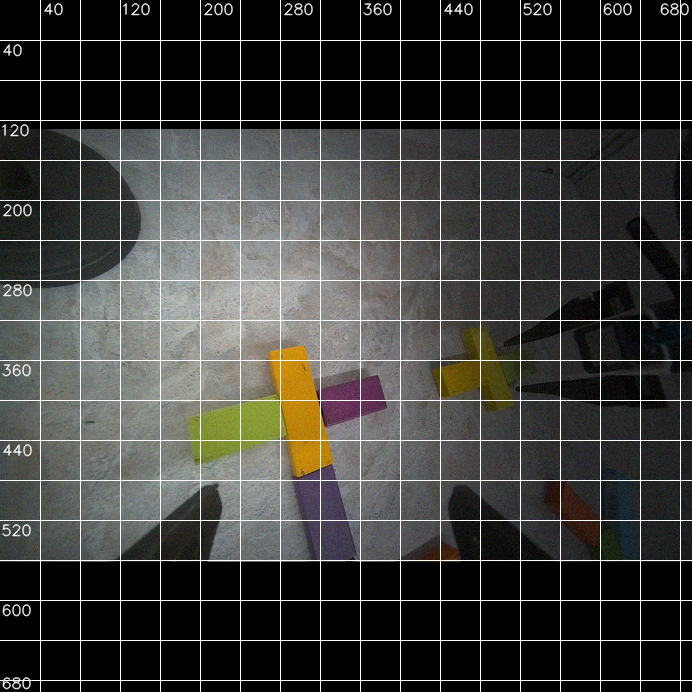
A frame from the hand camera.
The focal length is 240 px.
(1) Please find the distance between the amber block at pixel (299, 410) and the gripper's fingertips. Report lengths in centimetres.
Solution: about 9.2 cm
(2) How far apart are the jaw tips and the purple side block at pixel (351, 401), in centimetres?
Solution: about 10.6 cm
